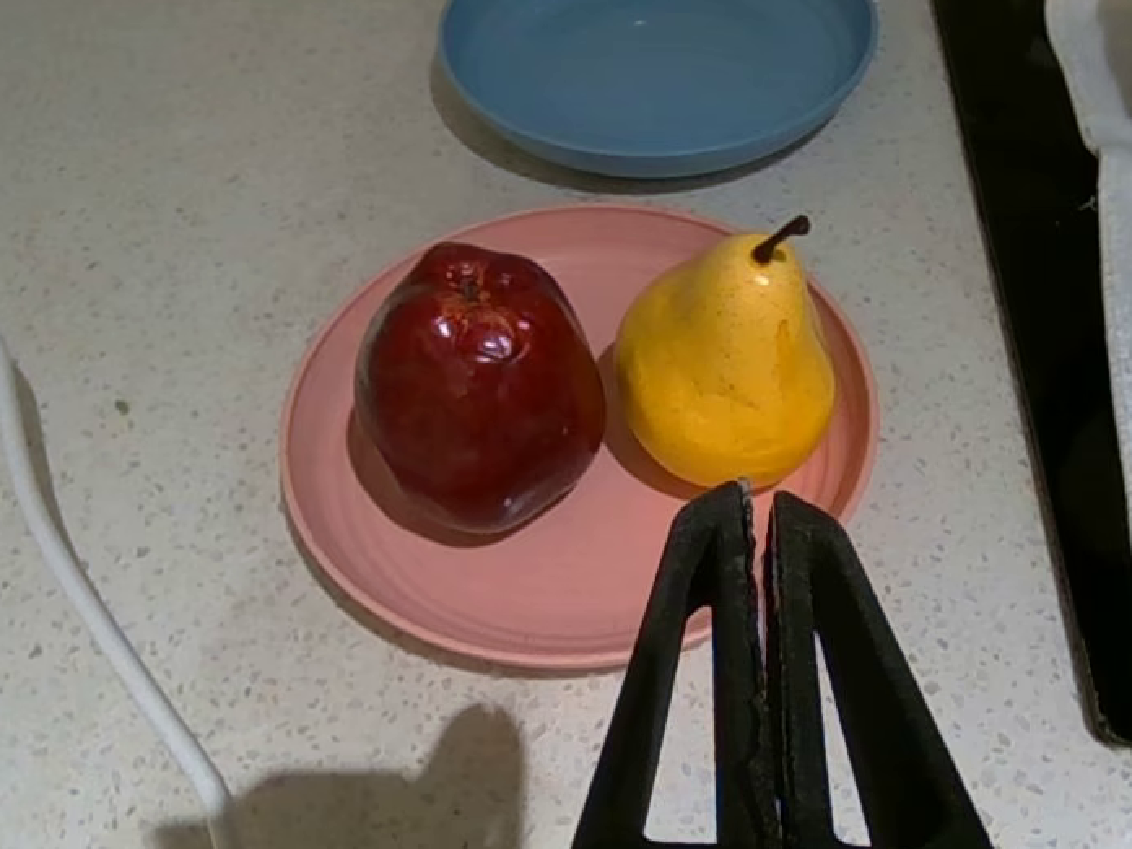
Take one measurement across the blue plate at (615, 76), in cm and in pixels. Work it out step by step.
True size ~ 18.9 cm
Opposite edges: (448, 76), (861, 76)
Apparent size = 861 - 448 = 413 px
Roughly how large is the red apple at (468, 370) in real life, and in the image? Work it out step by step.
True size ~ 7.9 cm
Opposite edges: (407, 275), (554, 502)
Apparent size = sqrt((554 - 407)**2 + (502 - 275)**2) = 270 px
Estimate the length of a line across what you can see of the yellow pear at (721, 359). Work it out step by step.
True size ~ 6.6 cm
Opposite edges: (618, 377), (824, 343)
Apparent size = sqrt((824 - 618)**2 + (377 - 343)**2) = 209 px
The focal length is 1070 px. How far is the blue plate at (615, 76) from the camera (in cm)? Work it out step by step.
Distance from the camera = focal length * true size / apparent size = 1070 * 18.9 / 413 = 49.0 cm
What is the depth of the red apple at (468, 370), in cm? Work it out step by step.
Distance from the camera = focal length * true size / apparent size = 1070 * 7.9 / 270 = 31.3 cm
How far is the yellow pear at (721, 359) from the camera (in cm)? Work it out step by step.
Distance from the camera = focal length * true size / apparent size = 1070 * 6.6 / 209 = 33.8 cm
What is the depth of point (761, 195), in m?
0.455
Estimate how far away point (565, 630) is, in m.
0.338
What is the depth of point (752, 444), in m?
0.331
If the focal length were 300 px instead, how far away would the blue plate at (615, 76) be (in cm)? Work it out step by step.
Distance from the camera = focal length * true size / apparent size = 300 * 18.9 / 413 = 13.7 cm
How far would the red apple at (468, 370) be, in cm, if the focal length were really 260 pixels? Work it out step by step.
Distance from the camera = focal length * true size / apparent size = 260 * 7.9 / 270 = 7.6 cm
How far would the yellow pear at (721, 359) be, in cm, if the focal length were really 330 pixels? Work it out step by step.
Distance from the camera = focal length * true size / apparent size = 330 * 6.6 / 209 = 10.4 cm
